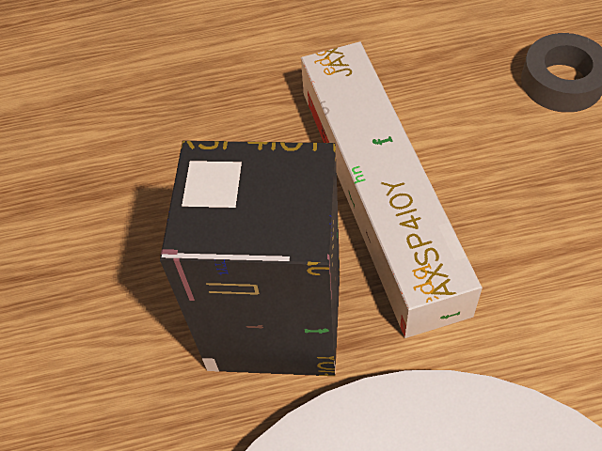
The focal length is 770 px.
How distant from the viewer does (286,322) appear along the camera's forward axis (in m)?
0.38

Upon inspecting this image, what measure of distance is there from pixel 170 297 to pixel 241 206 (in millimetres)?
143

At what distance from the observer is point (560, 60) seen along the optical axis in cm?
54.2

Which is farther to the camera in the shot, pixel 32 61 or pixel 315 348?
pixel 32 61

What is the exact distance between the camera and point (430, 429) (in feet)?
1.31

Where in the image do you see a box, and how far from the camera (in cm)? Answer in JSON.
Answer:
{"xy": [257, 255], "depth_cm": 32.7}

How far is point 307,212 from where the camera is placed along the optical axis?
0.34 meters

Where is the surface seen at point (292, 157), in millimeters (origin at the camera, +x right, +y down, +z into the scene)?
(-4, -31, 354)

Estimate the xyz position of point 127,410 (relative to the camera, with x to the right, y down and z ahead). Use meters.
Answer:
(-0.096, 0.103, 0.428)

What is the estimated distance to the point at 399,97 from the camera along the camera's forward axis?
0.54 meters

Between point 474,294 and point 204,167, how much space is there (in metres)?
0.17

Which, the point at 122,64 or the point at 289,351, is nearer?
the point at 289,351

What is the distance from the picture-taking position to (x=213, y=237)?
0.33m

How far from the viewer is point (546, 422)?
39.3 cm

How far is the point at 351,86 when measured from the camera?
49.6 cm

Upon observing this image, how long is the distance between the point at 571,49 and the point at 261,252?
31.7 cm

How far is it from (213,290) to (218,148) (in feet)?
0.22

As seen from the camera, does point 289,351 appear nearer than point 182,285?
No
